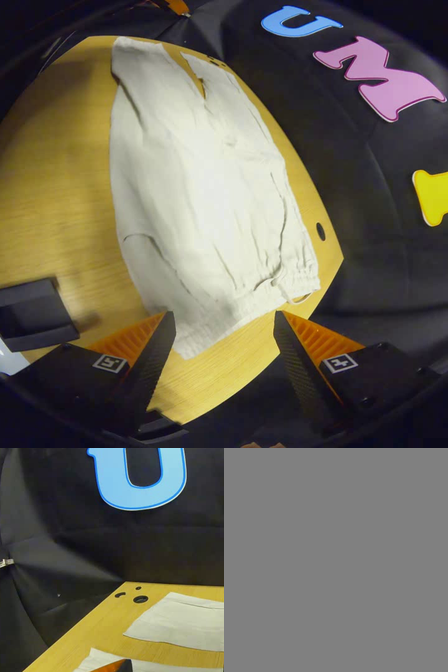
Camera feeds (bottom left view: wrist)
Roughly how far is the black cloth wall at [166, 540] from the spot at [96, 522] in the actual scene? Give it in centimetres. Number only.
25.9
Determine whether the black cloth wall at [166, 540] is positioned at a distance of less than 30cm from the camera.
No.
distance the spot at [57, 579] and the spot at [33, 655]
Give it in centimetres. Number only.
44.4
